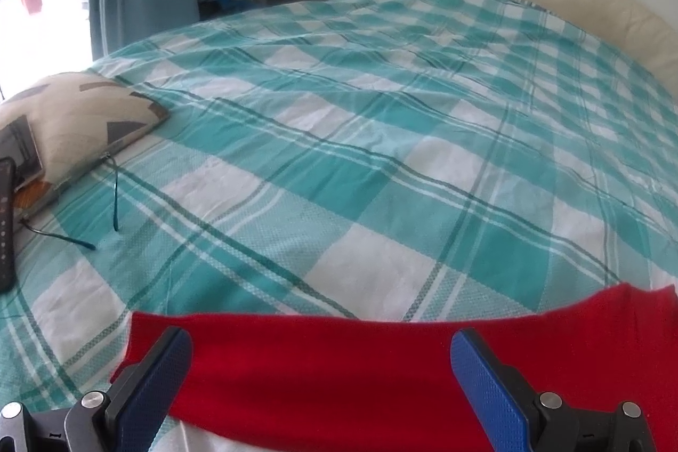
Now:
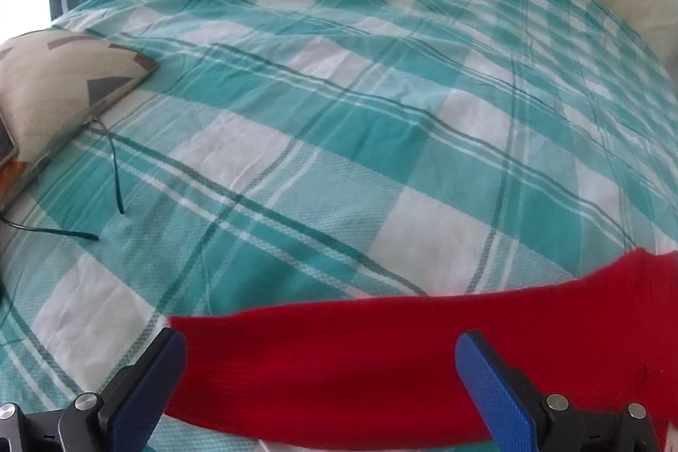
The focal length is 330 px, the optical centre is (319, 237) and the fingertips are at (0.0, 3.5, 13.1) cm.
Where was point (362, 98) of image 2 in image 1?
[335, 147]
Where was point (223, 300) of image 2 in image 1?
[177, 305]
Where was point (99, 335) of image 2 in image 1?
[80, 319]
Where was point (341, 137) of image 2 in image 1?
[306, 180]
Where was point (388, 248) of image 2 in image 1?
[325, 275]
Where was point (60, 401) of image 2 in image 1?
[37, 364]
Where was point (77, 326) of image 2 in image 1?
[65, 310]
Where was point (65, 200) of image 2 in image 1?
[76, 217]
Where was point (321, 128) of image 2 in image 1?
[290, 172]
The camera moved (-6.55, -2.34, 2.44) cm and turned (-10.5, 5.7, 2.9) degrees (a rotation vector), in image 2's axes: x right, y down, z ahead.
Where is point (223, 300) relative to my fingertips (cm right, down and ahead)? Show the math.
Same point in image 1: (177, 305)
Lens distortion: too large to triangulate
Depth by eye: about 19.1 cm
Right of the camera: about -5.8 cm
Down from the camera: about 3.8 cm
Offset = (right, down, depth) - fingertips = (-5.8, 3.8, 19.1) - (0.0, 3.5, 13.1) = (-5.8, 0.3, 6.0) cm
Is that point where the fingertips would close? no
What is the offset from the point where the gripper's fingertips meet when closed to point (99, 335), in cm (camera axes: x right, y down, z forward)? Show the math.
Same point in image 1: (80, 319)
Lens distortion: too large to triangulate
Depth by eye: about 16.6 cm
Right of the camera: about -13.7 cm
Down from the camera: about 6.1 cm
Offset = (right, down, depth) - fingertips = (-13.7, 6.1, 16.6) - (0.0, 3.5, 13.1) = (-13.7, 2.6, 3.5) cm
Is that point where the fingertips would close? no
